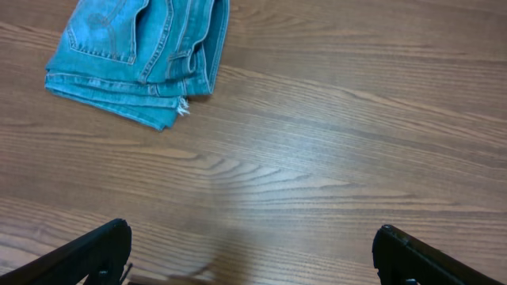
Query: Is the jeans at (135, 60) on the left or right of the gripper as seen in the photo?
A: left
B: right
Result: A
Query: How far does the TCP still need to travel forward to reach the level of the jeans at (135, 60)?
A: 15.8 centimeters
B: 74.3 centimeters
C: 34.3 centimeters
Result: C
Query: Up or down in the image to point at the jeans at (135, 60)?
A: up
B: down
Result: A
